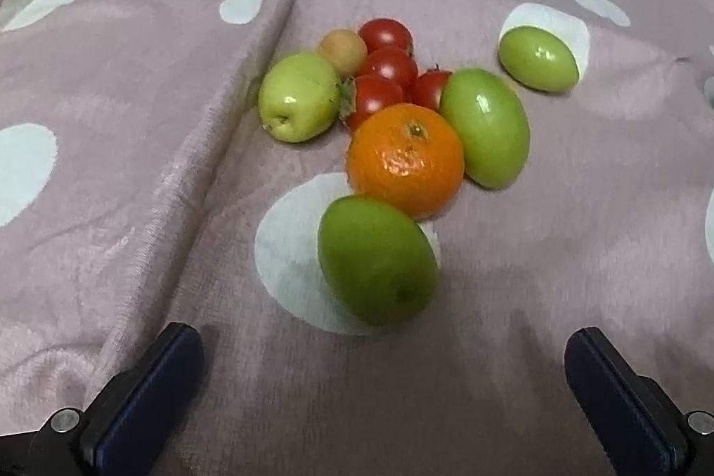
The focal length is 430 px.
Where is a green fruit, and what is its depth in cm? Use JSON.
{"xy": [481, 105], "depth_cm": 16.1}
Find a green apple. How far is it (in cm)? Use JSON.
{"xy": [298, 96], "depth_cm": 16.2}
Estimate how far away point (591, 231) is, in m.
0.175
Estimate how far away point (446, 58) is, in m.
0.242
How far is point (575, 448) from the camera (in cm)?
11.4
